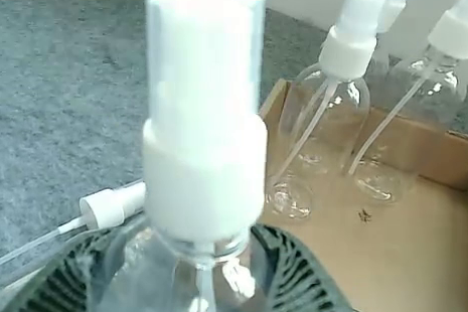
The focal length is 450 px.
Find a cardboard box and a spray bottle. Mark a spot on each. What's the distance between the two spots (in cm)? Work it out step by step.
Cardboard box: pixel (423, 269), depth ~ 26.3 cm
Spray bottle: pixel (326, 106), depth ~ 23.3 cm
Offset in the image plane ~ 11.1 cm
Depth offset = 26.3 - 23.3 = 3.0 cm
Total distance = sqrt(offset in the image plane**2 + depth offset**2) = sqrt(11.1**2 + 3.0**2) = 11.5 cm
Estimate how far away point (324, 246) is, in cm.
26.7
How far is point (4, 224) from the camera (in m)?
0.255
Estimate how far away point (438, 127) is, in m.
0.277
